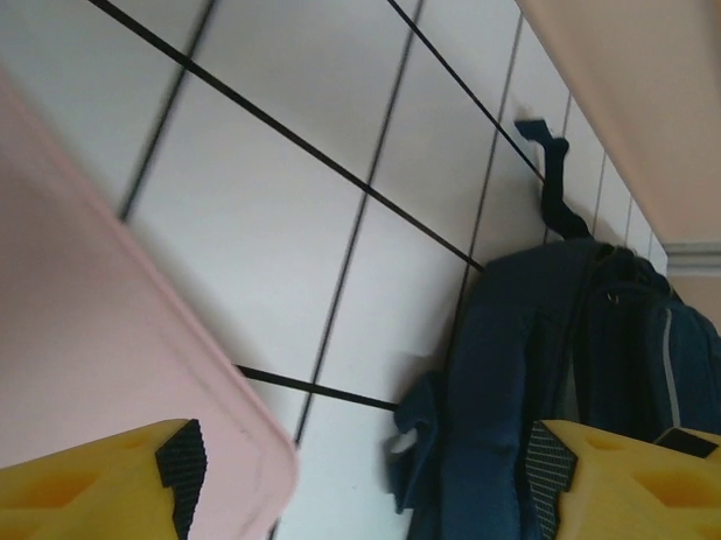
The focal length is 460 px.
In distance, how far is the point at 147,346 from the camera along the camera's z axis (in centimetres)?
15.7

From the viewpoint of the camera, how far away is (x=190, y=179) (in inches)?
6.59

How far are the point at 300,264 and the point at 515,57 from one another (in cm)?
24.5

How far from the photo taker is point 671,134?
1.589 feet

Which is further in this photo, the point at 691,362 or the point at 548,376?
the point at 691,362

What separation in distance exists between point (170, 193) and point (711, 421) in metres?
0.41

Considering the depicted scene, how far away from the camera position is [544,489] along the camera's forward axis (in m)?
0.09

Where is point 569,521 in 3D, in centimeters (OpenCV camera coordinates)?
(3.5, 4.3, 7.7)

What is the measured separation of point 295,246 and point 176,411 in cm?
8.0

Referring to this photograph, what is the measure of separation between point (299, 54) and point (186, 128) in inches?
2.60

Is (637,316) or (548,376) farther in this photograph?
(637,316)

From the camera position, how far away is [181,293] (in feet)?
0.54

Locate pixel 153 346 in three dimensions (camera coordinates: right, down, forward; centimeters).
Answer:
(-7.2, 2.7, 15.9)

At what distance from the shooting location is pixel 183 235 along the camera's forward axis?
0.544ft

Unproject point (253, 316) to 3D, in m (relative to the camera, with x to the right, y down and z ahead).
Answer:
(-0.043, 0.019, 0.186)

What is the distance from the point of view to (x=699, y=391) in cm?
34.5

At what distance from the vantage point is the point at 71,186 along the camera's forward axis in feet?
0.46

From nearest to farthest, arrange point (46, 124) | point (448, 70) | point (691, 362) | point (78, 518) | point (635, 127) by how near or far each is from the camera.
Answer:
point (78, 518) < point (46, 124) < point (448, 70) < point (691, 362) < point (635, 127)

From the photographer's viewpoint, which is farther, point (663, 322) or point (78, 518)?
point (663, 322)

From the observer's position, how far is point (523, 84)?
346 millimetres

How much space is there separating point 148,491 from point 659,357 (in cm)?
29.6

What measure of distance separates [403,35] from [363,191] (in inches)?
3.64

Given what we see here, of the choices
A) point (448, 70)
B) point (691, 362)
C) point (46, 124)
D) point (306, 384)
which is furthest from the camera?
point (691, 362)
